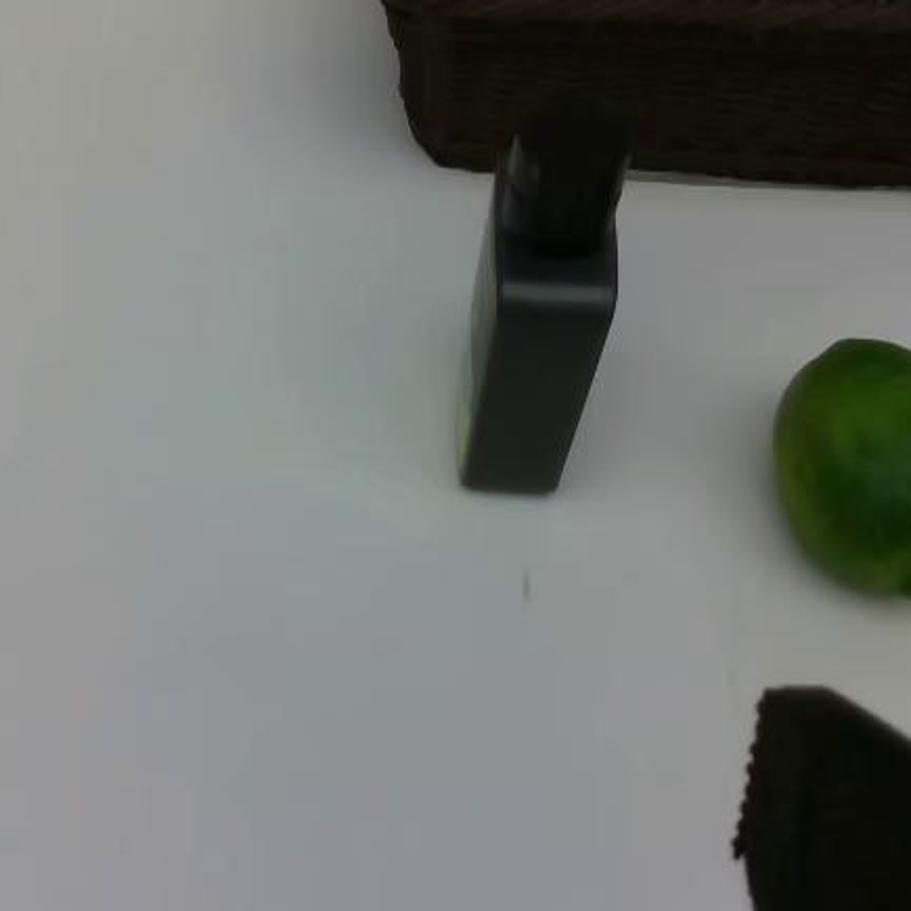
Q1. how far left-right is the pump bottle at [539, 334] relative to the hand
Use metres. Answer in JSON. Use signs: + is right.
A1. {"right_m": 0.066}

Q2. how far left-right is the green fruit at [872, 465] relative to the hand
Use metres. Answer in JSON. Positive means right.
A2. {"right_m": 0.169}

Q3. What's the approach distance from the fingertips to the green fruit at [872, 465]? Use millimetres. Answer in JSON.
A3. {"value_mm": 244}

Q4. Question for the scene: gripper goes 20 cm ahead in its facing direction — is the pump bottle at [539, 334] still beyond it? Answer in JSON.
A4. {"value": true}

